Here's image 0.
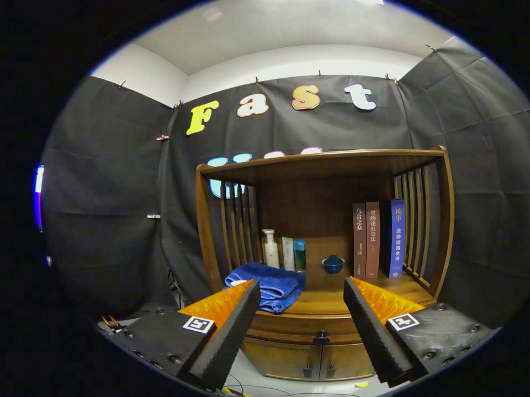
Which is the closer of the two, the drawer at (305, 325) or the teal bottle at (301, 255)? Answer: The drawer.
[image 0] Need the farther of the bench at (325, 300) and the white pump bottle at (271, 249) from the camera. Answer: The white pump bottle.
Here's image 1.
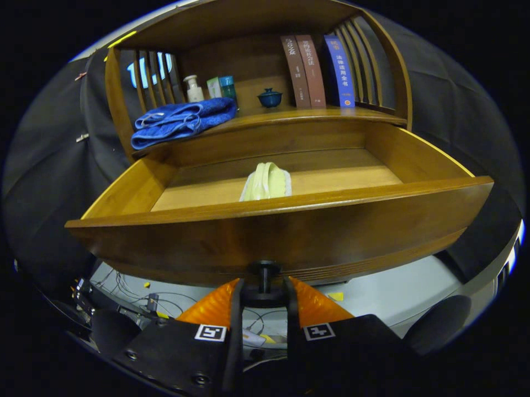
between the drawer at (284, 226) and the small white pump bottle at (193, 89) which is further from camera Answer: The small white pump bottle.
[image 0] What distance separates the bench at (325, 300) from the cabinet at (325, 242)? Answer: 30.6 cm.
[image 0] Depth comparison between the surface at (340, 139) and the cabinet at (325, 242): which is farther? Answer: The surface at (340, 139).
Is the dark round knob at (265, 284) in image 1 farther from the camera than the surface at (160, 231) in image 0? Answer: No.
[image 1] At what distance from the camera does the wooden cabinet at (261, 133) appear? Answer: 37.2 cm.
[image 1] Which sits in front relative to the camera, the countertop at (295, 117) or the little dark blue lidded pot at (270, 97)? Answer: The countertop.
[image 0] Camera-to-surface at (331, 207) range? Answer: 63.4 cm.
